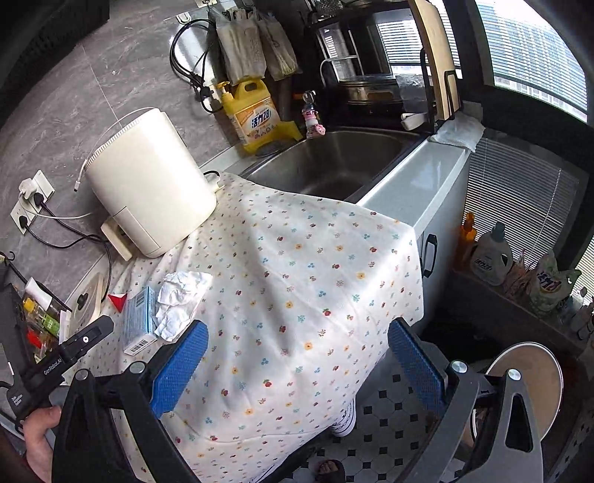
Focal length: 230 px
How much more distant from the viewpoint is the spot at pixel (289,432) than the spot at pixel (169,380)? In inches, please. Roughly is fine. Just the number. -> 6
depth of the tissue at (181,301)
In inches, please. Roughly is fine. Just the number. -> 11
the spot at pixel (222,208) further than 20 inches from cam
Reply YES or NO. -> NO
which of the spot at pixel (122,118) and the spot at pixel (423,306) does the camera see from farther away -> spot at pixel (122,118)
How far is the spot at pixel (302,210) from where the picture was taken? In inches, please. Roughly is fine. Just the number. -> 13
